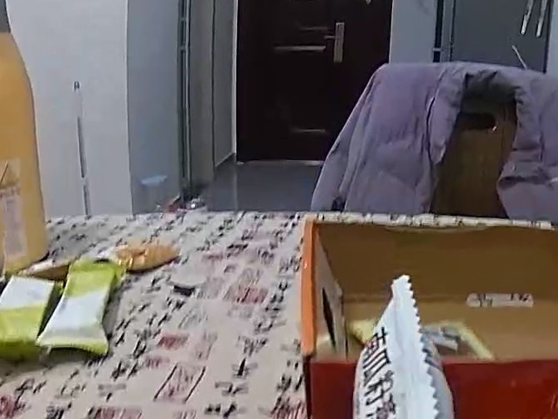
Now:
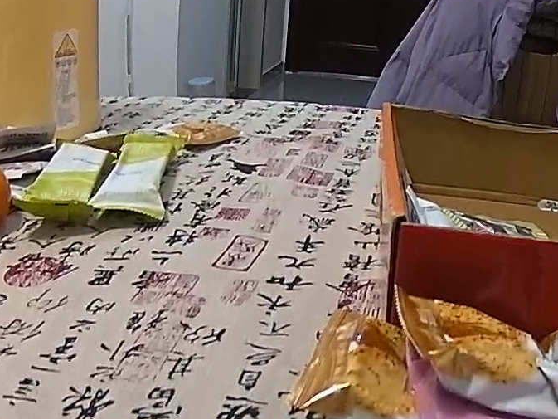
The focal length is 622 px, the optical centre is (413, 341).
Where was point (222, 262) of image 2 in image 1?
[163, 394]
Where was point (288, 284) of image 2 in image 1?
[224, 412]
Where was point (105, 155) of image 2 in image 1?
[51, 287]
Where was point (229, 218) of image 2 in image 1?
[169, 346]
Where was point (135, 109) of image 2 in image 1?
[82, 230]
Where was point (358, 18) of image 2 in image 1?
[304, 103]
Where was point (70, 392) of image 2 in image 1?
out of view
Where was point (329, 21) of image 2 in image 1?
[276, 109]
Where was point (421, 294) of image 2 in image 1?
out of view
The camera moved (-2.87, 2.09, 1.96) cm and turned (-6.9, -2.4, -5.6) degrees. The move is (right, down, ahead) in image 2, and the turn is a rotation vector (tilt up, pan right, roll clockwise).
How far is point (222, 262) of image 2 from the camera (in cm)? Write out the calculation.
In image 1: (163, 394)
Lens distortion: too large to triangulate
Depth ≈ 35.7 cm
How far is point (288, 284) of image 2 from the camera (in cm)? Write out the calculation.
In image 1: (224, 412)
Lens distortion: too large to triangulate
Depth ≈ 34.5 cm
